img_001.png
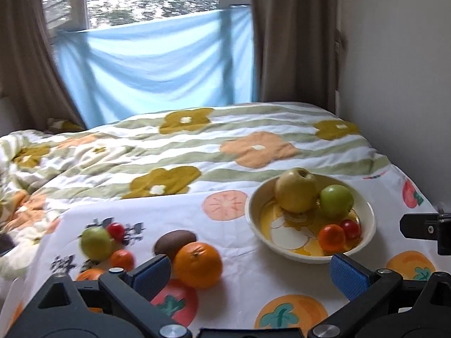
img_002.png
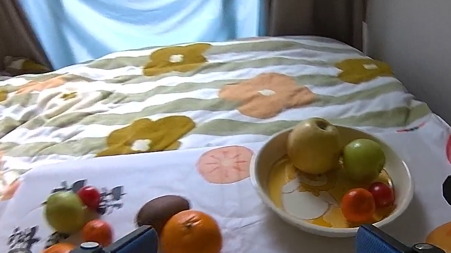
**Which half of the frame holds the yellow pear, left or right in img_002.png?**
Right.

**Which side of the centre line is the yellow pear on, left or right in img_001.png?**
Right.

